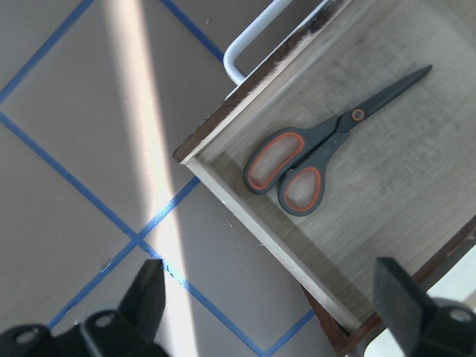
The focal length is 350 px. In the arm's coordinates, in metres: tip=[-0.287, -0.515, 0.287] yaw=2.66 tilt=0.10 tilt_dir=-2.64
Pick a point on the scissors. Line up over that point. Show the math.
Scissors: at (296, 154)
Where the gripper would land: (251, 197)
Gap right in the picture ≈ 0.040 m
Gap up in the picture ≈ 0.039 m
Picture right, in the arm's axes = (cos(yaw), sin(yaw)) = (cos(2.66), sin(2.66)) = (-0.886, 0.463)
Picture up, in the arm's axes = (-sin(yaw), cos(yaw)) = (-0.463, -0.886)
Move = gap right × picture right + gap up × picture up = 0.040 × (-0.886, 0.463) + 0.039 × (-0.463, -0.886) = (-0.053, -0.016) m
New position = tip + move = (-0.287, -0.515) + (-0.053, -0.016) = (-0.340, -0.531) m
Distance to move = √((-0.053)² + (-0.016)²) = 0.055 m
Lined up already (within 0.02 m)? 0.055 ≥ 0.02, so no
